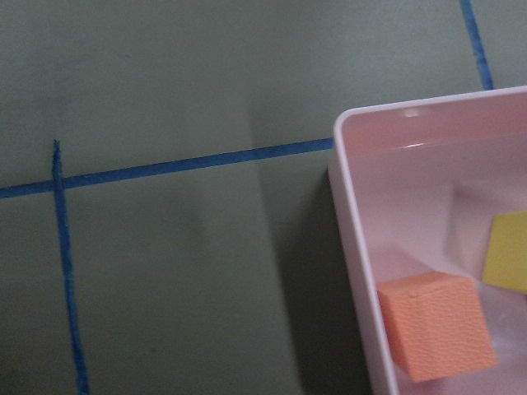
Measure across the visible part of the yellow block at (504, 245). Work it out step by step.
Physical span ~ 6.3 cm
Endpoints: (504, 214), (504, 287)
Span in the image = 287 - 214 = 73 px
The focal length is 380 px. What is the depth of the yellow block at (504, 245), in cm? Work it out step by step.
Depth = focal length * physical span / span in the image = 380 * 6.3 / 73 = 32.8 cm
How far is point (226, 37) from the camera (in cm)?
35.8
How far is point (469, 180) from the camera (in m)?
0.339
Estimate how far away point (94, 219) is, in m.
0.337
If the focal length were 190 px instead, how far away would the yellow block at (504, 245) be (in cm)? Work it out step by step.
Depth = focal length * physical span / span in the image = 190 * 6.3 / 73 = 16.4 cm
